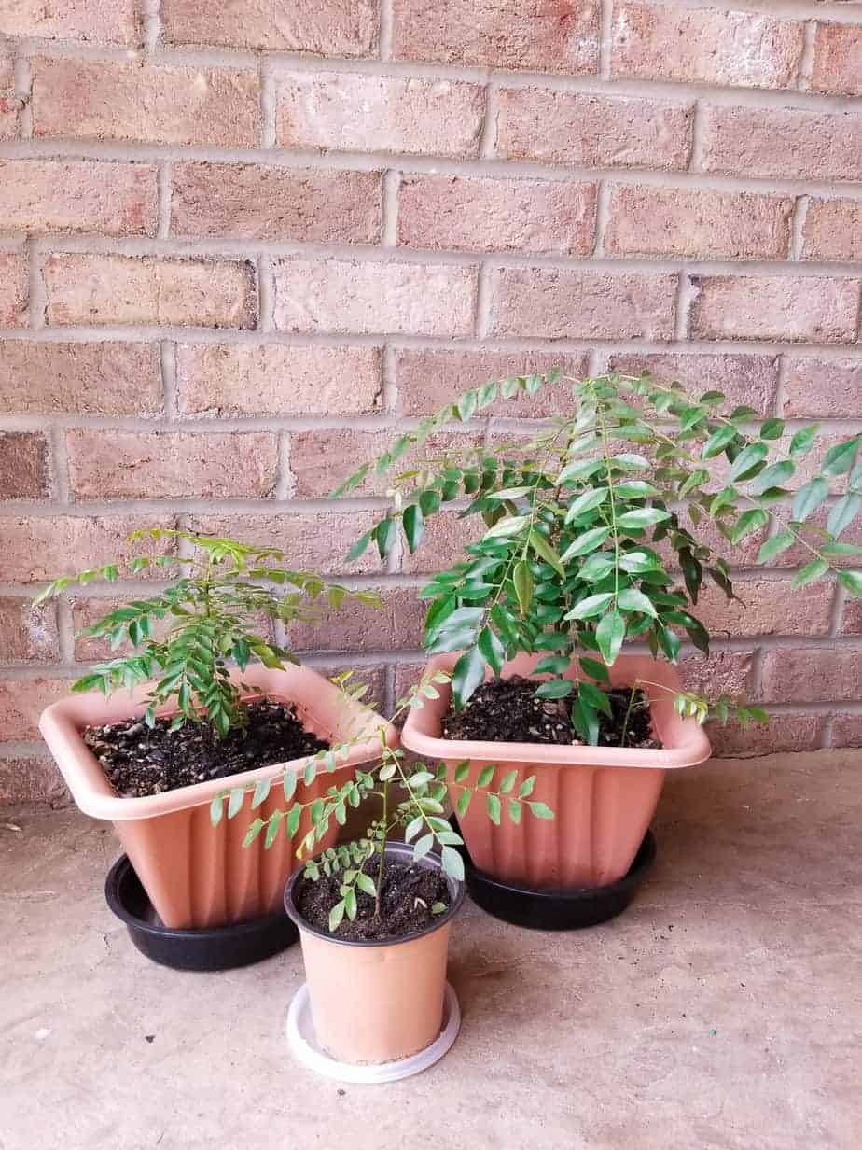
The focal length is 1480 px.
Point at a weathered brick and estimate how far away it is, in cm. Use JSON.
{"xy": [146, 104], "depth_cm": 121.5}
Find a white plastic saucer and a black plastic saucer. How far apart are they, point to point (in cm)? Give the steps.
White plastic saucer: pixel (366, 1072), depth: about 103.2 cm
Black plastic saucer: pixel (558, 902), depth: about 116.9 cm
Gap across the image: about 17.0 cm
Depth gap = 116.9 - 103.2 = 13.7 cm
Straight-line distance = sqrt(gap across the image^2 + depth gap^2) = sqrt(17.0^2 + 13.7^2) = 21.8 cm
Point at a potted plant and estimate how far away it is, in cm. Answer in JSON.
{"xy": [204, 724], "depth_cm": 119.2}
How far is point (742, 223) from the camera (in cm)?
131.5
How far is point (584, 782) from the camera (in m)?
1.143
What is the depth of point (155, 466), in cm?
128.5
